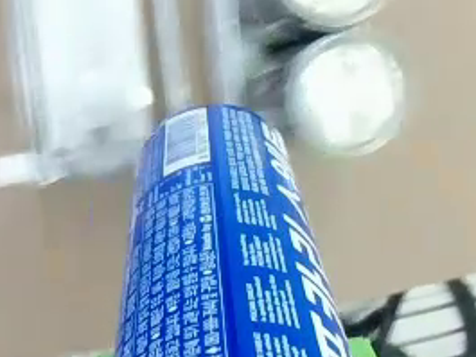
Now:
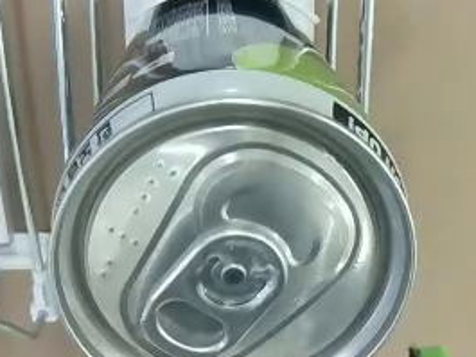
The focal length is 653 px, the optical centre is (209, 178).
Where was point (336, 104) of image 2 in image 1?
moved
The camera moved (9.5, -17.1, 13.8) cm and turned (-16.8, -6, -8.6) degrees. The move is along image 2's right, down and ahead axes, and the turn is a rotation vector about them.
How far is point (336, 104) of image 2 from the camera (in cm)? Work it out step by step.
Match in image 1: it moved, so can't triangulate
Depth ~ 8.8 cm
